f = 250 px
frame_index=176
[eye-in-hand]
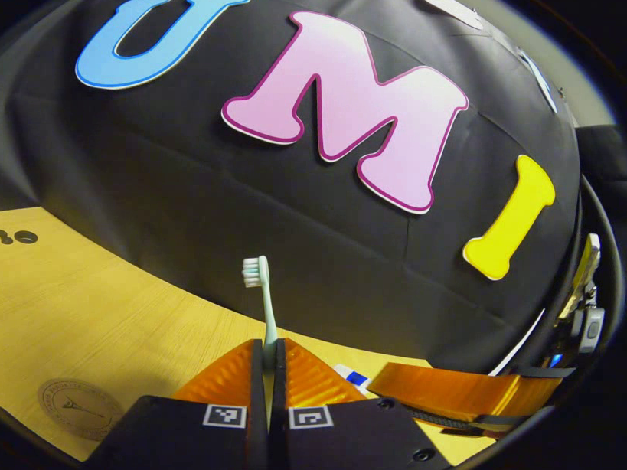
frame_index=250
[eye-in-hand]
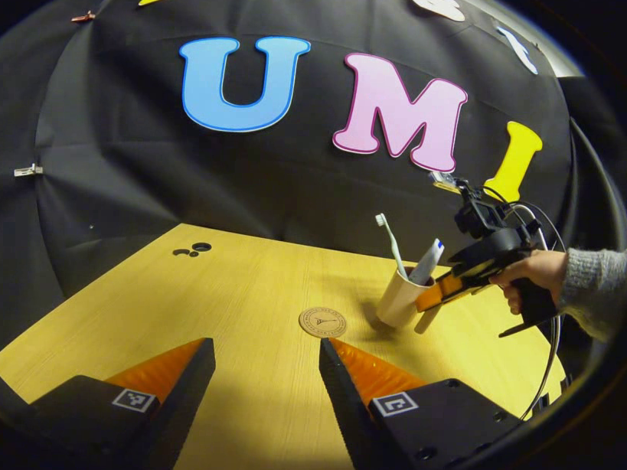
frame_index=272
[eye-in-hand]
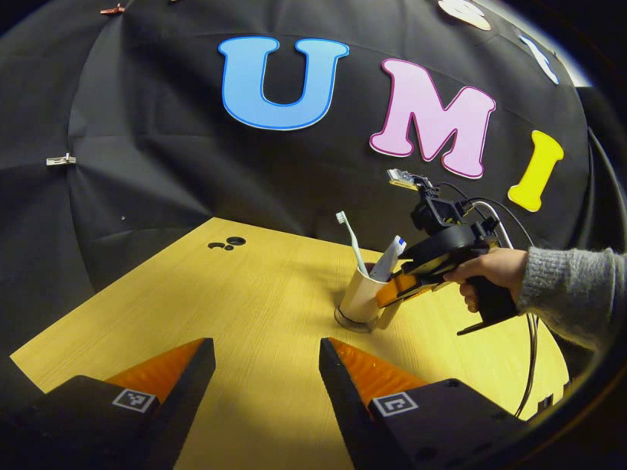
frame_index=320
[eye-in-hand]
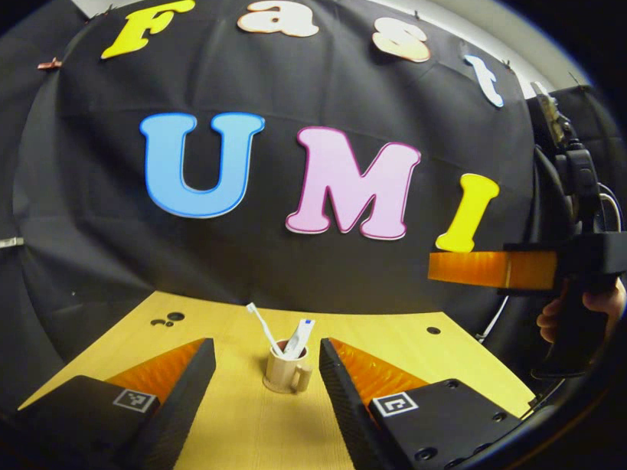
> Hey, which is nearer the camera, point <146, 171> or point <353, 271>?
point <146, 171>
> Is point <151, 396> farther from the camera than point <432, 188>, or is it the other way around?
point <432, 188>
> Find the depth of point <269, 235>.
26.8 in
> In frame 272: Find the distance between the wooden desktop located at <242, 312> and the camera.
16.2 in
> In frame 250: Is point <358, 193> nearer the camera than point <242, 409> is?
no
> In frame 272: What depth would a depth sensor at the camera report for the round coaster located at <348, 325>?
17.2 in
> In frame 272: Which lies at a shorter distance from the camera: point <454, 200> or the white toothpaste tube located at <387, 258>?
the white toothpaste tube located at <387, 258>
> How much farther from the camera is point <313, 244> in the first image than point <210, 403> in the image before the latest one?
7.4 in
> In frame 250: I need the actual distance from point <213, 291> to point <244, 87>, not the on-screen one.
22.3 in
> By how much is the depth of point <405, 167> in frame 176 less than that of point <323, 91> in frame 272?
6.1 in
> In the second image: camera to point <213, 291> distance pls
18.3 in
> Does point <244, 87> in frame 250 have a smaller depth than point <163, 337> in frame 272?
no
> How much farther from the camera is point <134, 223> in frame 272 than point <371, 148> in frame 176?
11.4 in
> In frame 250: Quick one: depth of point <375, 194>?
26.8 in
